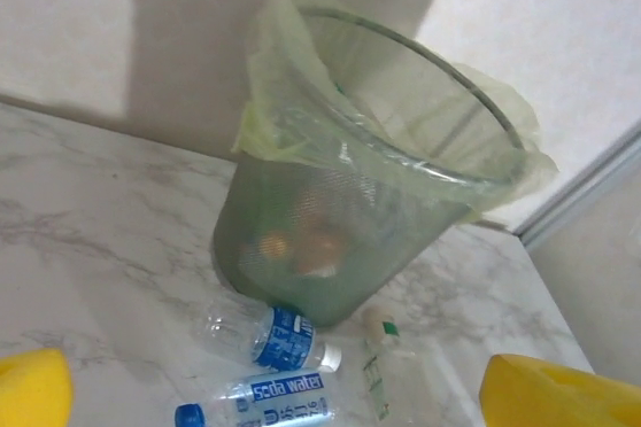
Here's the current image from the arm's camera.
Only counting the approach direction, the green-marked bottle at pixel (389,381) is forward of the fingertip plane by 28.0 cm.
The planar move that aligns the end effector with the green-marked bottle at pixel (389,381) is 12.2 cm to the right and 30.6 cm down.
